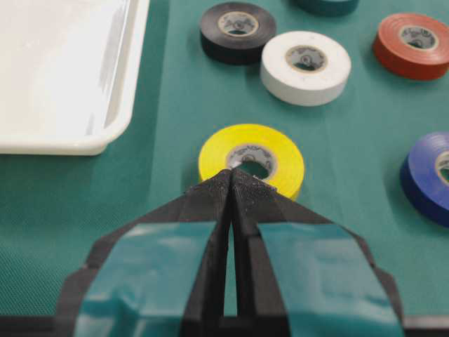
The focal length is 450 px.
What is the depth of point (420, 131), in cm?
37.1
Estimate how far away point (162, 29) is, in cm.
43.4
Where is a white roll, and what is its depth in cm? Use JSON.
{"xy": [306, 66], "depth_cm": 40.9}
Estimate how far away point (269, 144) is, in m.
0.333
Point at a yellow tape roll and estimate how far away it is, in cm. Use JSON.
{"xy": [239, 143], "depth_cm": 33.3}
